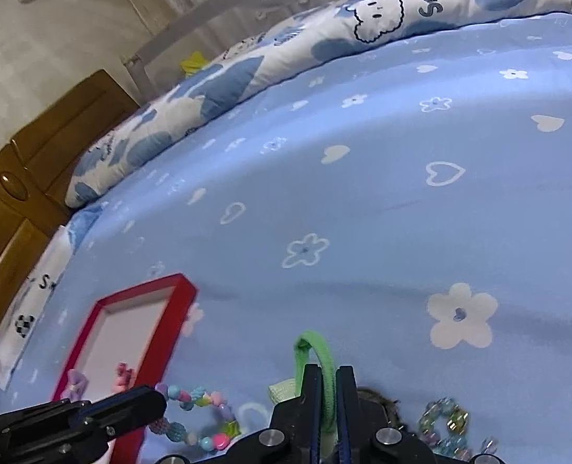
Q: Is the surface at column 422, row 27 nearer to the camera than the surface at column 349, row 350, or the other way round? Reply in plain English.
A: Between the surface at column 422, row 27 and the surface at column 349, row 350, the nearer to the camera turns out to be the surface at column 349, row 350.
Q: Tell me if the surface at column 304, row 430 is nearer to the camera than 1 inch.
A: Nope.
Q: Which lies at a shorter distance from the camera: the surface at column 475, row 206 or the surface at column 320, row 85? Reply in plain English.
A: Between the surface at column 320, row 85 and the surface at column 475, row 206, the nearer to the camera turns out to be the surface at column 475, row 206.
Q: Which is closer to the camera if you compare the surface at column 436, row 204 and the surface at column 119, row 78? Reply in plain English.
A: Between the surface at column 436, row 204 and the surface at column 119, row 78, the one that comes first in depth is the surface at column 436, row 204.
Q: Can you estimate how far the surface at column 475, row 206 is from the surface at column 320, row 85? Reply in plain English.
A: A straight line from the surface at column 320, row 85 to the surface at column 475, row 206 would be 20.8 inches long.
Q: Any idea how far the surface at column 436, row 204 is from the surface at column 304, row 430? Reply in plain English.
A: The straight-line distance between the surface at column 436, row 204 and the surface at column 304, row 430 is 8.2 inches.
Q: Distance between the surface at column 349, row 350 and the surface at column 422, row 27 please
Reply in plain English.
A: Between the surface at column 349, row 350 and the surface at column 422, row 27, the distance is 32.0 inches.
